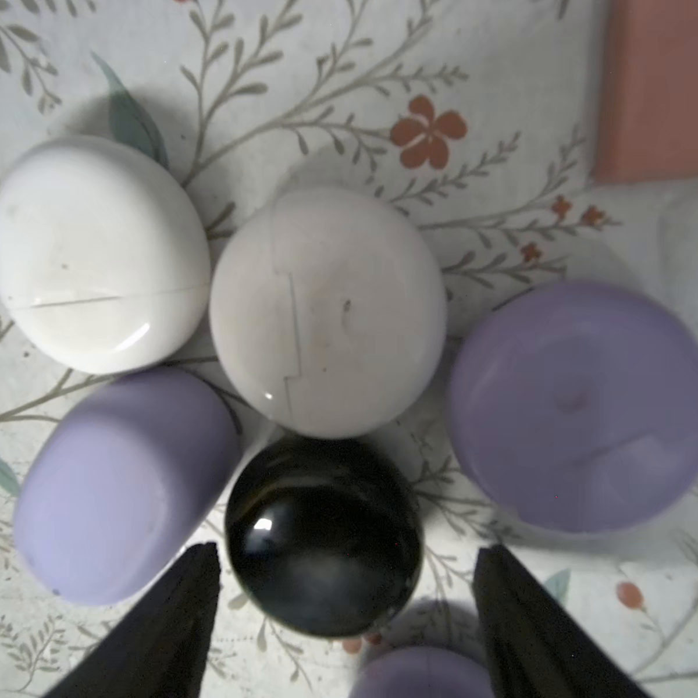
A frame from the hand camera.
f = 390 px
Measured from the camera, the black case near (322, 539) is 9 centimetres away.
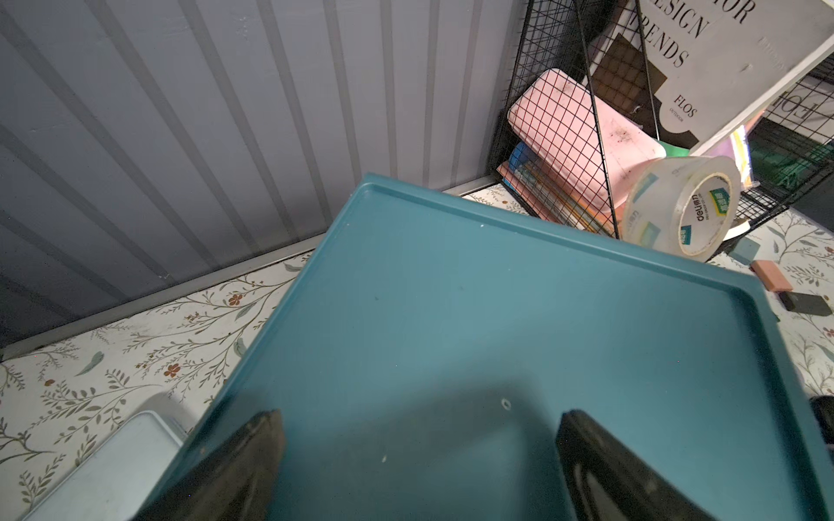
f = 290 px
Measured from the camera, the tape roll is 28 centimetres away.
